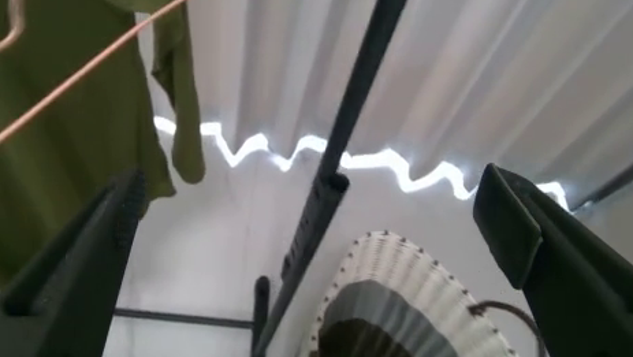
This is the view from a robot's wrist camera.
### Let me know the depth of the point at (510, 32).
Approximately 109.3 centimetres.

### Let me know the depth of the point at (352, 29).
Approximately 110.9 centimetres.

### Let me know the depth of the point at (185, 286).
Approximately 111.9 centimetres.

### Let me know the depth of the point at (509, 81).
Approximately 121.4 centimetres.

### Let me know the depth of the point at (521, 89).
Approximately 122.8 centimetres.

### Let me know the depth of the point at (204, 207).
Approximately 126.8 centimetres.

